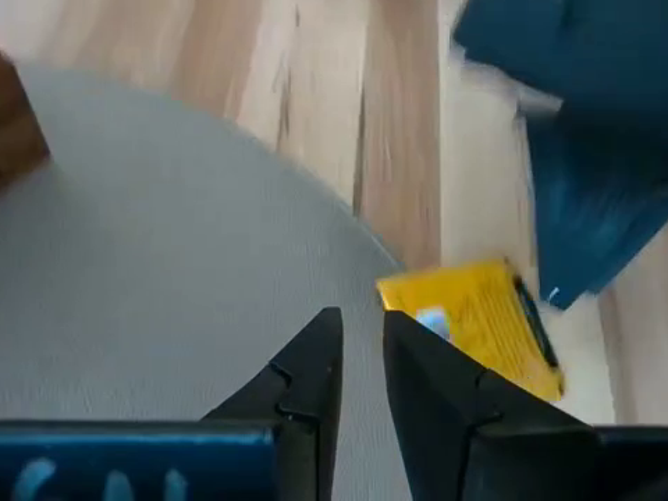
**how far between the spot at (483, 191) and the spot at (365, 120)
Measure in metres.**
0.07 m

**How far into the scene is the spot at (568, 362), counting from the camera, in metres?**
0.22 m

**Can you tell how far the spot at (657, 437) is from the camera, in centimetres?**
4 cm

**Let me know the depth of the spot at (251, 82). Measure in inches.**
9 in

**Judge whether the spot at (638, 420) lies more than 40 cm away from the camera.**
no

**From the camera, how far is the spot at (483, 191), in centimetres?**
24 cm

